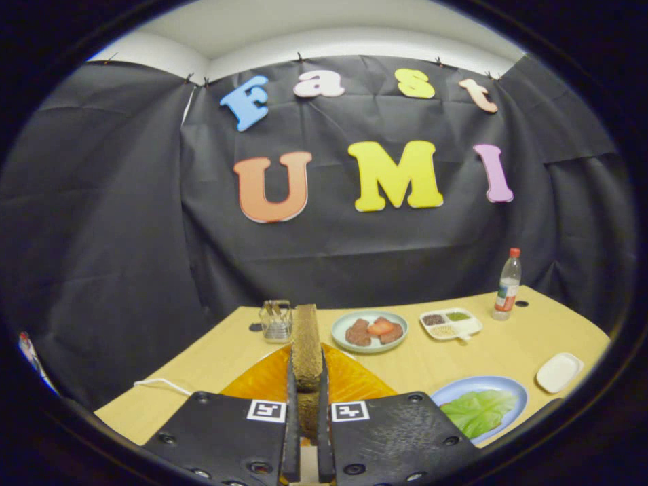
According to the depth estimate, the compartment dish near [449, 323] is 48.4cm from the camera.
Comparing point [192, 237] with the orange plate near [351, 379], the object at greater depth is point [192, 237].
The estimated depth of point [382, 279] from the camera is 79.4cm.
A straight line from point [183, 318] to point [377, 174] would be 101.4cm long.
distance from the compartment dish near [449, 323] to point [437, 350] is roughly 12.6cm
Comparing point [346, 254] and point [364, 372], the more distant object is point [346, 254].
